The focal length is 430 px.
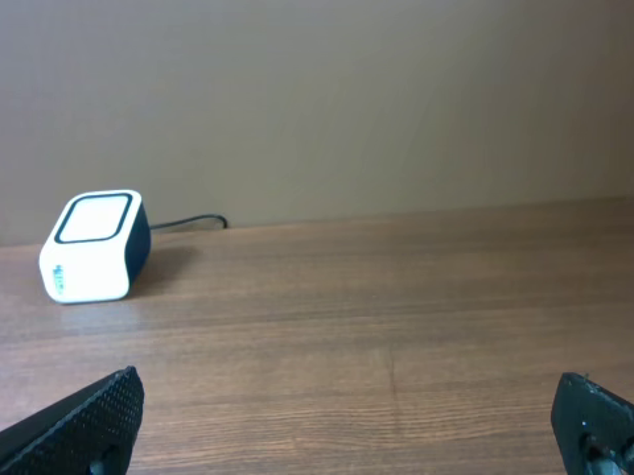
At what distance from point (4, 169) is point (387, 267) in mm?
524

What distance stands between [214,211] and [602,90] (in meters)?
0.58

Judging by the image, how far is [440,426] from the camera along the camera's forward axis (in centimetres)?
29.6

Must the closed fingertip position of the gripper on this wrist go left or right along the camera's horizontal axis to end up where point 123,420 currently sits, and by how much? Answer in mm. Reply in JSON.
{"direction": "left", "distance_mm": 46}

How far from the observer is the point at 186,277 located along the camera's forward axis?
516 millimetres

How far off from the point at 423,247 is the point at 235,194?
274mm

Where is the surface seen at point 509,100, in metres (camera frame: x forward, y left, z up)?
(0.572, -0.266, 0.189)

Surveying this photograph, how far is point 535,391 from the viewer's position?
31.7 centimetres

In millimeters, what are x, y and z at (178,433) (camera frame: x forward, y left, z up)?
(315, 99, -141)

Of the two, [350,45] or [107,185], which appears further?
[107,185]

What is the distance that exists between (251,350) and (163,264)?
0.22 metres

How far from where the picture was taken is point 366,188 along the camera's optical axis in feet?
2.04

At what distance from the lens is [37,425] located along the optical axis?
7.0cm

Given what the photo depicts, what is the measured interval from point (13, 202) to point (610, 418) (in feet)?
2.38

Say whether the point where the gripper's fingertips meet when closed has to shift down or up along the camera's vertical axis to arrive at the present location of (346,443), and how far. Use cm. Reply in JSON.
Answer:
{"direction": "down", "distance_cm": 10.7}

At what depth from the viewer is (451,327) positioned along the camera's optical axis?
0.39m

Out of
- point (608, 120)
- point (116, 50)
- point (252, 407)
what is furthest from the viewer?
point (608, 120)

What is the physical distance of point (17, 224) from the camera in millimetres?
633

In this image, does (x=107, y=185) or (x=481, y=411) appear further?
(x=107, y=185)

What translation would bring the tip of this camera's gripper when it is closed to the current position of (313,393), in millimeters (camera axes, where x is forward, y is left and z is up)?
(241, 9, -88)

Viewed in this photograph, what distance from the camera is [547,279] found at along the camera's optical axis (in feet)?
1.48

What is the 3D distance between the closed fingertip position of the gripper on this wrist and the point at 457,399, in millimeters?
260

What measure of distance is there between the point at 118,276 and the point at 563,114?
0.61 m

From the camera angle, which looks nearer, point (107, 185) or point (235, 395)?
point (235, 395)

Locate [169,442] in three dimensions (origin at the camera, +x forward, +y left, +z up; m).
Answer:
(0.309, 0.103, -0.145)

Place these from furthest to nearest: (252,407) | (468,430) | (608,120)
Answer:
(608,120) > (252,407) > (468,430)

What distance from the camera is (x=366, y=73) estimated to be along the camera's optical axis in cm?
55.3
